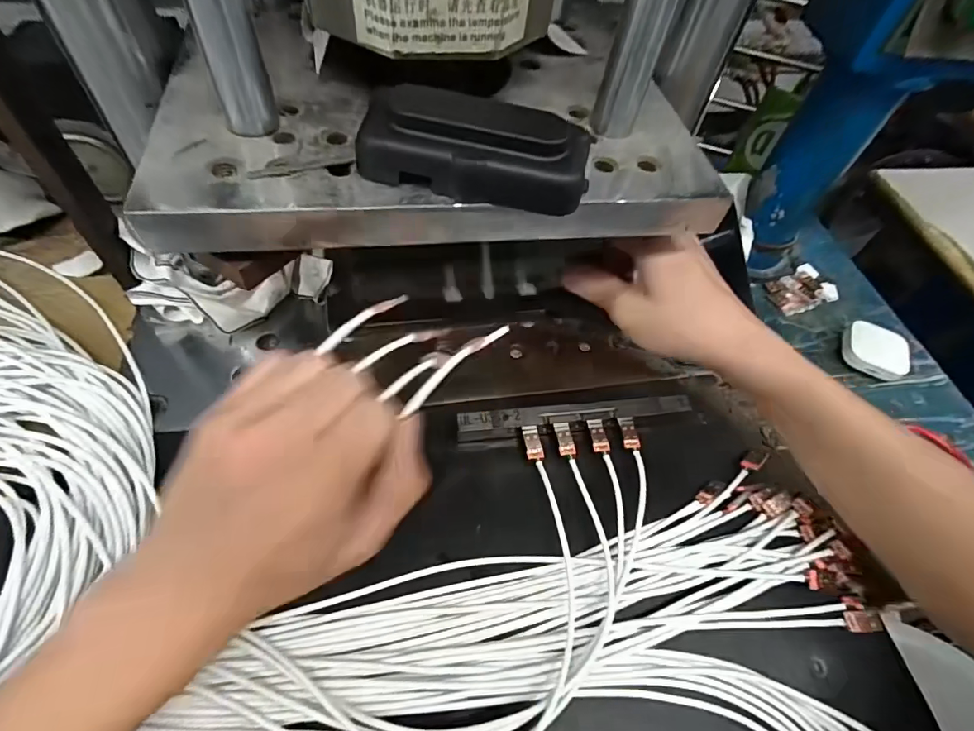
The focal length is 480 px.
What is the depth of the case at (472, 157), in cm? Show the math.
Edges: (357, 134), (588, 180)
Actual size ≈ 11.1 cm
Size in the image = sqrt((588 - 357)^2 + (180 - 134)^2) = 236 px
Depth = focal length * actual size / size in the image = 480 * 11.1 / 236 = 22.6 cm
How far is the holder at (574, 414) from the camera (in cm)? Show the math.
Edges: (457, 428), (692, 408)
Actual size ≈ 17.3 cm
Size in the image = sqrt((692 - 457)^2 + (428 - 408)^2) = 236 px
Depth = focal length * actual size / size in the image = 480 * 17.3 / 236 = 35.2 cm
